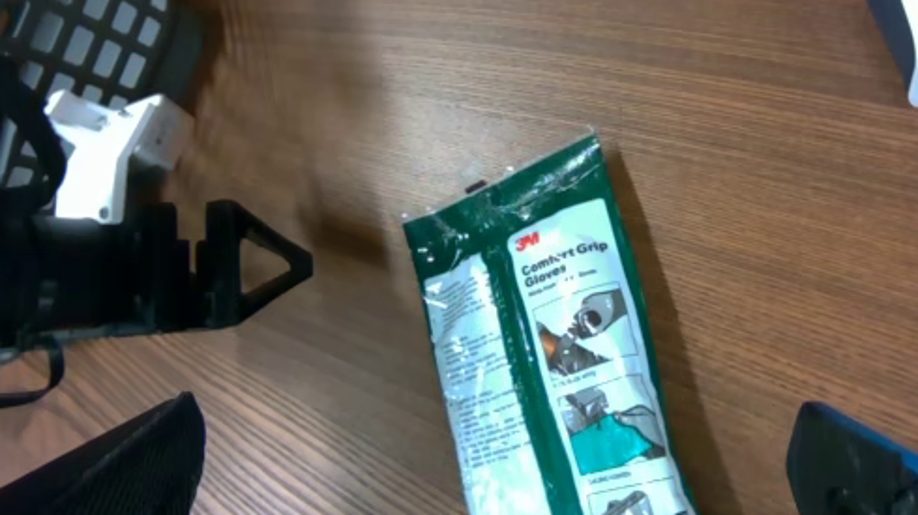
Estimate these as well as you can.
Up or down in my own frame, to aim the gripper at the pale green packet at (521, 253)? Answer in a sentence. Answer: Move the gripper down.
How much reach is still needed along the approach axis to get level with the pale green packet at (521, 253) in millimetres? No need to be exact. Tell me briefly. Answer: 230 mm along the approach axis.
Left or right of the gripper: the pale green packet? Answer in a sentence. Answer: The answer is right.
